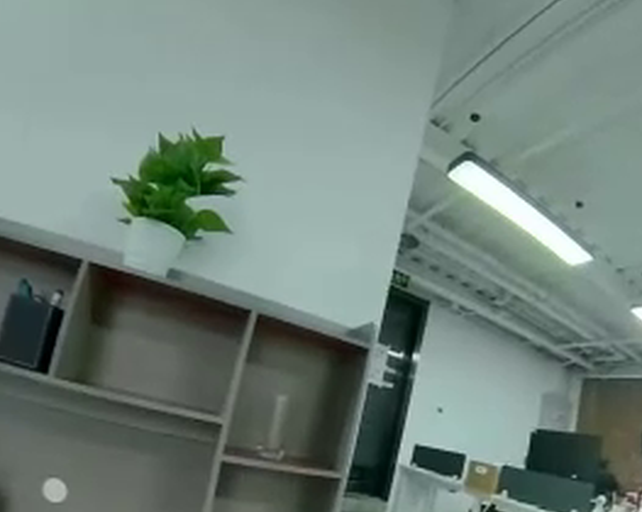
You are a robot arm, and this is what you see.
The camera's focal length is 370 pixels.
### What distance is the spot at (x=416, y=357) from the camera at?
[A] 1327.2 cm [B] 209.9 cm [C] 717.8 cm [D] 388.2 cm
D

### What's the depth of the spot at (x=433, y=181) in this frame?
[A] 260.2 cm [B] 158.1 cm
A

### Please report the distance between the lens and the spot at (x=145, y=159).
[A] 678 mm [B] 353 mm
A

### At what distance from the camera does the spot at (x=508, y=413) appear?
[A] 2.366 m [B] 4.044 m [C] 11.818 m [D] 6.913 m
B

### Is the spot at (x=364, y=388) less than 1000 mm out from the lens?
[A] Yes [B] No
A

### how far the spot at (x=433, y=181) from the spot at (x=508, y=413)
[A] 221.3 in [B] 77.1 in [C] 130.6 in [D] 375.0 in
C

